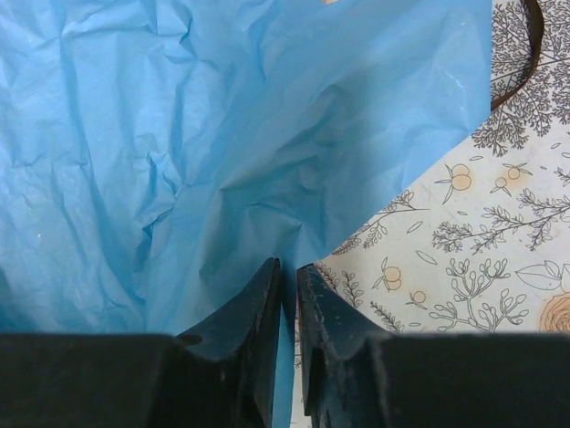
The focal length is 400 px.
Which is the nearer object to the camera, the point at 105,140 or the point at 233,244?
the point at 233,244

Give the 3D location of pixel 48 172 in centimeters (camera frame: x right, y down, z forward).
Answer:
(-13.6, -2.3, 22.7)

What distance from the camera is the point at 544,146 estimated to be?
0.221m

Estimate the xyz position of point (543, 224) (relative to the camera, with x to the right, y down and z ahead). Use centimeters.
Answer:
(14.7, 0.6, 22.0)

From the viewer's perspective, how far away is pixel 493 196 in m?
0.222

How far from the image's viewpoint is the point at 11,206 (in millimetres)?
226

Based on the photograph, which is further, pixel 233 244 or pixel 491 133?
pixel 491 133

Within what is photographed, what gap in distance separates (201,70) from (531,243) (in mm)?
210

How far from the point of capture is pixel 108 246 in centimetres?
22.5

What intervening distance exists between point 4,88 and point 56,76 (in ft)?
0.102

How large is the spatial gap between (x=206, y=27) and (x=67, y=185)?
11.9 cm

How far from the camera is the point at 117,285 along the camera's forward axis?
0.224 meters

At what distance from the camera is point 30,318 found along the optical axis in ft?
0.739

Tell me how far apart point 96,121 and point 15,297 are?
0.364ft

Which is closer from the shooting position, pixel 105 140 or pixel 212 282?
pixel 212 282

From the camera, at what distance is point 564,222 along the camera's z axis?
0.721 ft

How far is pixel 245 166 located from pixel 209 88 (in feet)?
0.233

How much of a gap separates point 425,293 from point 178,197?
15.0 centimetres

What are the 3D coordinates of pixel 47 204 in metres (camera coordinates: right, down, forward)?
(-0.136, -0.005, 0.226)

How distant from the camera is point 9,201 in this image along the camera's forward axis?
226 millimetres

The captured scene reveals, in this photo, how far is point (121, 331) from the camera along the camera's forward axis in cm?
22.3
